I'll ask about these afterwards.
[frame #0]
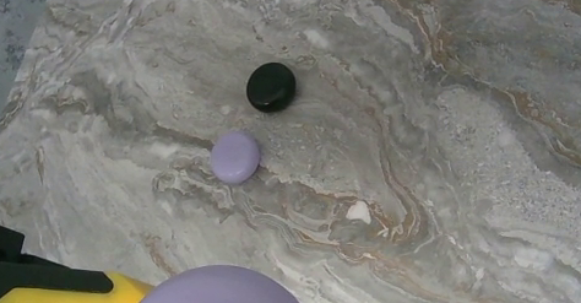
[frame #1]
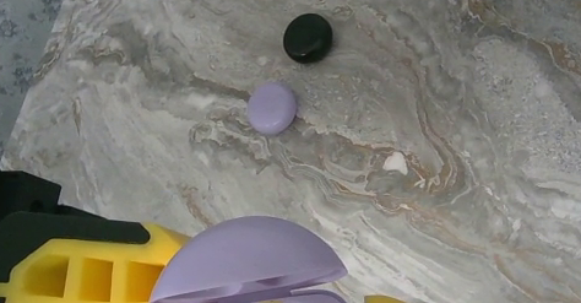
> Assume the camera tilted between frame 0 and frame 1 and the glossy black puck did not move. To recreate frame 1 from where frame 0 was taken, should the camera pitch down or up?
Down.
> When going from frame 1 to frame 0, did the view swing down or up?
Up.
